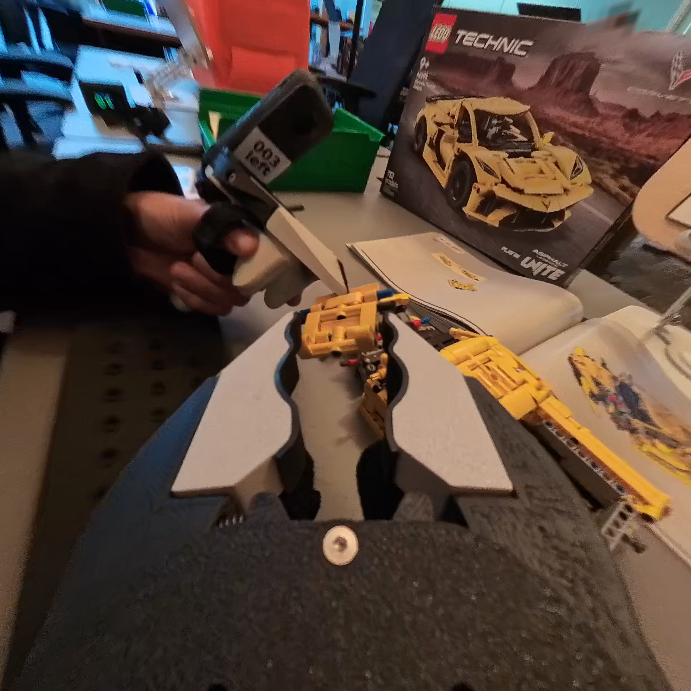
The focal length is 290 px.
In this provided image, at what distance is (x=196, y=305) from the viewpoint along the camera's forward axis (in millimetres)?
228

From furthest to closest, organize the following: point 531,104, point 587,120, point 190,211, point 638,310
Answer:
1. point 638,310
2. point 531,104
3. point 587,120
4. point 190,211

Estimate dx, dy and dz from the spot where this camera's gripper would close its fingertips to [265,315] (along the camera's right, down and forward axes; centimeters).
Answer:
(-8.0, -1.6, 14.2)

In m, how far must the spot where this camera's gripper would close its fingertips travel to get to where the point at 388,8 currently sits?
1.669

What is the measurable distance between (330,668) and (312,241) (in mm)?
169

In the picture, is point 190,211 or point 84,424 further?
point 190,211

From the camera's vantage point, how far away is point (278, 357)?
101 mm

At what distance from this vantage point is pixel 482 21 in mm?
390

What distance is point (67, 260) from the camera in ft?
0.729

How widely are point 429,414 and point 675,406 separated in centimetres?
38.0

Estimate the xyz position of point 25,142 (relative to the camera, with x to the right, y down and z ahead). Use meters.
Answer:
(-1.078, -0.683, 0.975)

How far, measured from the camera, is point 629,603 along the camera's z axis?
0.047 metres

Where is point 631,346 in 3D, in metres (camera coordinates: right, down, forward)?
(0.310, 0.001, 0.315)

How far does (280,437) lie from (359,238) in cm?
42.1

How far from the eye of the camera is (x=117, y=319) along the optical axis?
22.7 cm

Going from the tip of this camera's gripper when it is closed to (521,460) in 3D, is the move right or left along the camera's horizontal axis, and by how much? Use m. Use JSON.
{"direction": "right", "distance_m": 0.042}

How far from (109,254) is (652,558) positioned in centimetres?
44.4

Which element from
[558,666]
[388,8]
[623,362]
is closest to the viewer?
[558,666]

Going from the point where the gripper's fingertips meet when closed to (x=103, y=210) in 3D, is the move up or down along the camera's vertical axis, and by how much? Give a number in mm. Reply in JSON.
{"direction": "up", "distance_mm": 84}

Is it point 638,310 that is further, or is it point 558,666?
point 638,310

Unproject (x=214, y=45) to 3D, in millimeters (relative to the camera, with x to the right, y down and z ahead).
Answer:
(-341, -783, 757)

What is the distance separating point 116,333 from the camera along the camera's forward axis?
21.4 cm

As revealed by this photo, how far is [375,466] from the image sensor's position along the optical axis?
0.657ft

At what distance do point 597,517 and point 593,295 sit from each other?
40.4 cm

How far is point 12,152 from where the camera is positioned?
0.760 feet

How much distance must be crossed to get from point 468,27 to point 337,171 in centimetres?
25.8

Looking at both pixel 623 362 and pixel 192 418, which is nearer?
pixel 192 418
